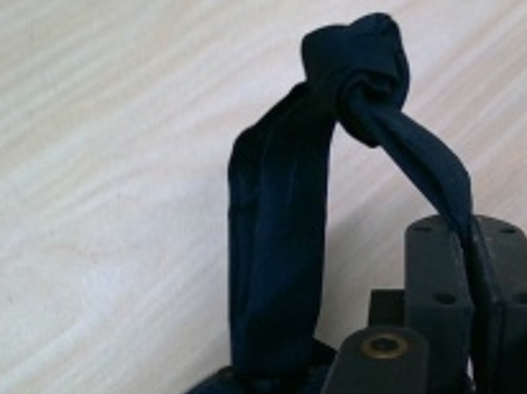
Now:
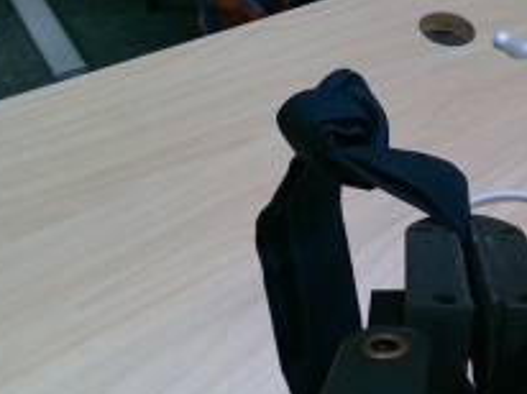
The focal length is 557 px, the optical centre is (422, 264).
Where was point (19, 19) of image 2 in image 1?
out of view
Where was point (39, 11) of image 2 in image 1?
out of view
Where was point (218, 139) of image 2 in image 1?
out of view
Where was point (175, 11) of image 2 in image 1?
out of view
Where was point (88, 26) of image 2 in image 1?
out of view
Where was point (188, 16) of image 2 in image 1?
out of view
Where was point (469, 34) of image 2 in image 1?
out of view
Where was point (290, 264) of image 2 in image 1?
moved
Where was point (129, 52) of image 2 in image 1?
out of view
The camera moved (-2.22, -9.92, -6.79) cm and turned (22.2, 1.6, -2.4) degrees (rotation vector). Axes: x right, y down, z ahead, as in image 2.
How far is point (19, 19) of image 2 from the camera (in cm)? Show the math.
In image 1: out of view, so can't triangulate
Depth ≈ 132.9 cm
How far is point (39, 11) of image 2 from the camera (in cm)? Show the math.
In image 1: out of view, so can't triangulate
Depth ≈ 130.9 cm
